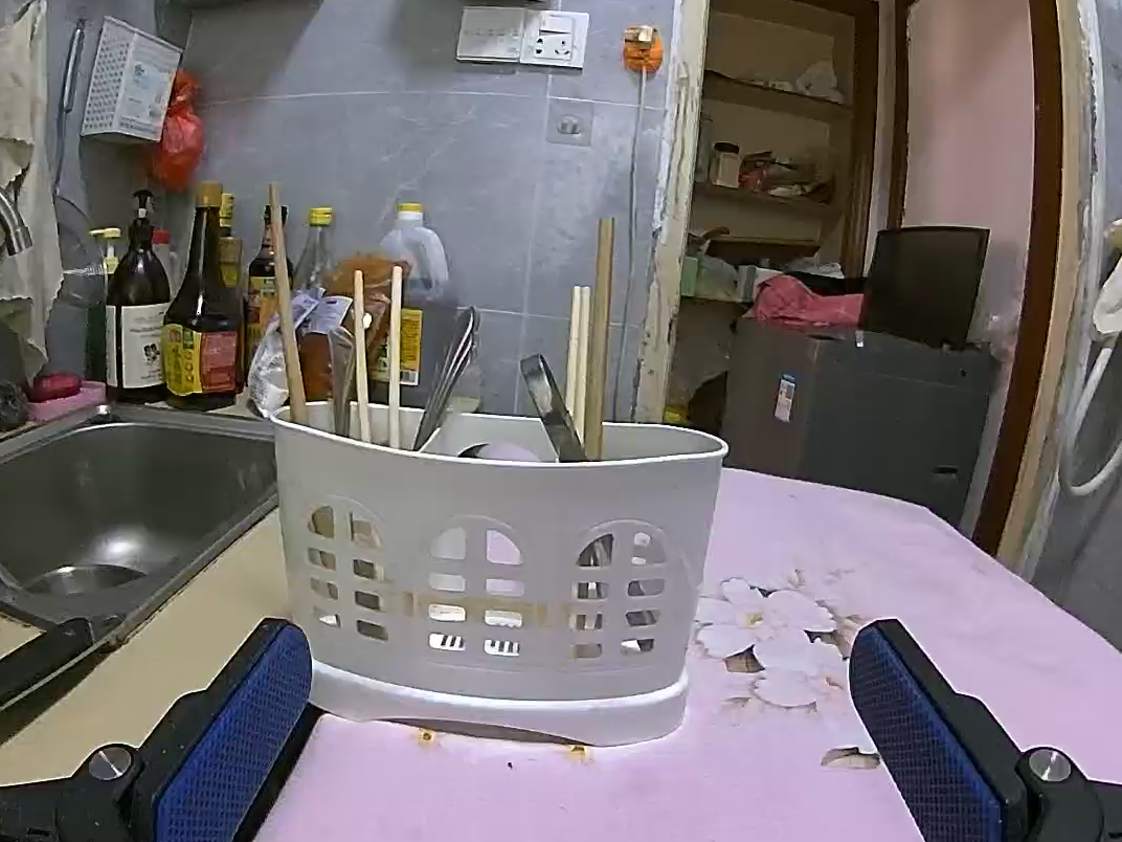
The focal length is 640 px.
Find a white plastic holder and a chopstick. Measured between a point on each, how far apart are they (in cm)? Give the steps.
White plastic holder: at (474, 593), depth ≈ 23.7 cm
Chopstick: at (294, 390), depth ≈ 26.4 cm
Offset in the image plane ≈ 11.7 cm
Depth offset = 26.4 - 23.7 = 2.7 cm
Straight-line distance = √(offset in the image plane² + depth offset²) = √(11.7² + 2.7²) = 12.0 cm
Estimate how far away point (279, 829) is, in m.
0.183
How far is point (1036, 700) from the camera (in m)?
0.280
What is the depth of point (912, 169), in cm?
169.0
